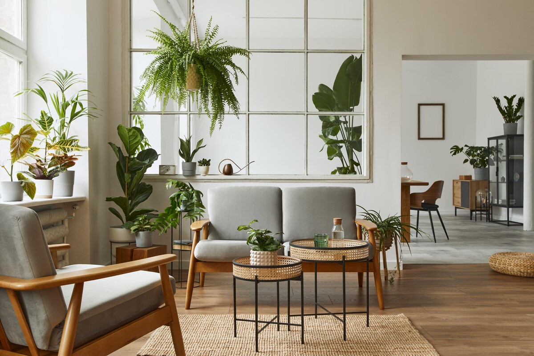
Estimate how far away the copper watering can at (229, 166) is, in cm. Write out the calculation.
Endpoints: (217, 169), (254, 161)
Actual size ~ 37.3 cm
Size in the image = sqrt((254 - 217)**2 + (169 - 161)**2) = 38 px
Focal length ~ 450 px
Distance = focal length * actual size / size in the image = 450 * 37.3 / 38 = 441.7 cm
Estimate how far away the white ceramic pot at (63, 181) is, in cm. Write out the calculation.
Endpoints: (65, 170), (65, 196)
Actual size ~ 20.7 cm
Size in the image = 196 - 170 = 26 px
Distance = focal length * actual size / size in the image = 450 * 20.7 / 26 = 358.3 cm
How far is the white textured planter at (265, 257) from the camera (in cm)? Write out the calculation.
Endpoints: (250, 257), (277, 259)
Actual size ~ 15.1 cm
Size in the image = sqrt((277 - 250)**2 + (259 - 257)**2) = 27 px
Distance = focal length * actual size / size in the image = 450 * 15.1 / 27 = 251.7 cm
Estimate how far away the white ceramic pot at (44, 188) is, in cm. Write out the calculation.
Endpoints: (34, 181), (53, 181)
Actual size ~ 14.0 cm
Size in the image = 53 - 34 = 19 px
Distance = focal length * actual size / size in the image = 450 * 14.0 / 19 = 331.6 cm
